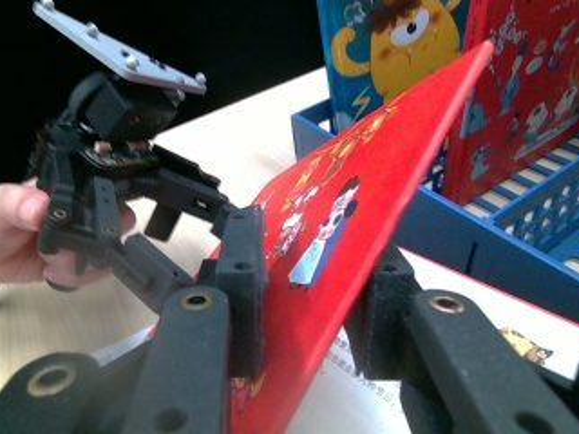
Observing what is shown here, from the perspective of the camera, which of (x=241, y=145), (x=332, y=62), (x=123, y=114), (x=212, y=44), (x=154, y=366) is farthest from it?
(x=212, y=44)

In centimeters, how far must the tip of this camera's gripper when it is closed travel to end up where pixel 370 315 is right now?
3.8

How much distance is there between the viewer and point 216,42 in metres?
0.906

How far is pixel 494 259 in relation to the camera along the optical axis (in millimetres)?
200

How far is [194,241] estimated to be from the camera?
0.345 meters

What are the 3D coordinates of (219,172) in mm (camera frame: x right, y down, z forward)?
(-76, -48, 421)

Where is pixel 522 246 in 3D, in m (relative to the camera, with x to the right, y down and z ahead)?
(0.105, 0.014, 0.185)

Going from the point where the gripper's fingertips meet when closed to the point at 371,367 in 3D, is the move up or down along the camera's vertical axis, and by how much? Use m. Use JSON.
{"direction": "down", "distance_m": 0.023}

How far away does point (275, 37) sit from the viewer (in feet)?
3.045

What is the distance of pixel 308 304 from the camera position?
0.277 ft

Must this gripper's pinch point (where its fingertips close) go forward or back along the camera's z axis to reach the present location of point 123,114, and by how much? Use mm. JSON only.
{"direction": "forward", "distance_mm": 89}

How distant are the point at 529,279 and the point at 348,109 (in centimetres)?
18.5

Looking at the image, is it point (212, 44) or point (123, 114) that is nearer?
point (123, 114)

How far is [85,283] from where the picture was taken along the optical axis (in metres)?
0.249

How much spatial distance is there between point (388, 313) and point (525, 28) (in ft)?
0.857

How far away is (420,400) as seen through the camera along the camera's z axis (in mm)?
72

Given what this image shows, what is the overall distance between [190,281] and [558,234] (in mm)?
247

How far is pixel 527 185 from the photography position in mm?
341

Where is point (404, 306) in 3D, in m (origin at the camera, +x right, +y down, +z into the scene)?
(0.022, 0.018, 0.078)

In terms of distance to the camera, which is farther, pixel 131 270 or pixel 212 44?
pixel 212 44

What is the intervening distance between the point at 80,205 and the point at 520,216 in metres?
0.230

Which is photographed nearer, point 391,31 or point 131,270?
point 131,270

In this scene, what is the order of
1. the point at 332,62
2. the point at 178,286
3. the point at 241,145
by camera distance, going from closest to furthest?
1. the point at 178,286
2. the point at 332,62
3. the point at 241,145

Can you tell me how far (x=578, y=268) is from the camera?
27.6 centimetres

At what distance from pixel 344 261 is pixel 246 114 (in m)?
0.460

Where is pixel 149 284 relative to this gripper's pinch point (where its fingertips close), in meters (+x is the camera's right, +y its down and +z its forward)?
(-0.064, 0.022, 0.059)

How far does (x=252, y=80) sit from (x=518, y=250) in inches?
35.59
